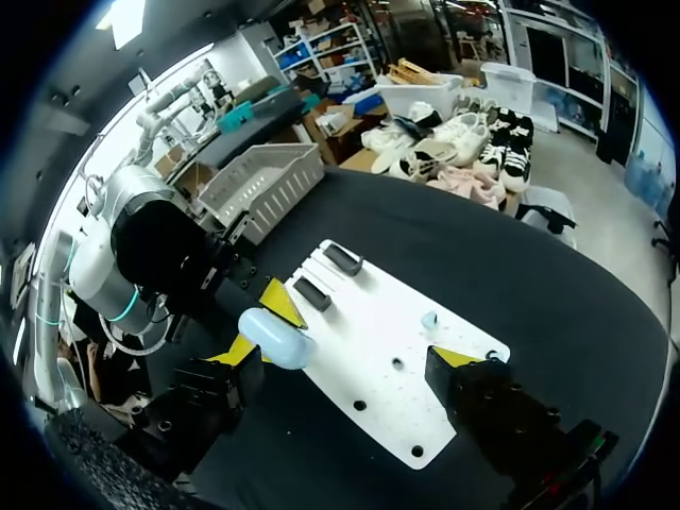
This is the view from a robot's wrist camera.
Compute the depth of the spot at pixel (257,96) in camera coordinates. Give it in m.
Estimated at 2.327 metres.

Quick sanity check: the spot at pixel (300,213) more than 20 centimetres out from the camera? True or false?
true

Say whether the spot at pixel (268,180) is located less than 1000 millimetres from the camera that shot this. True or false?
true

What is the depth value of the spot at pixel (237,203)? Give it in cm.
Looks like 57.5 centimetres.

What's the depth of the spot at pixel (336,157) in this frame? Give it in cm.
Depth: 165.9 centimetres.

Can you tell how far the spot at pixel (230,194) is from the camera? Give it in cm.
About 61.2 centimetres from the camera.

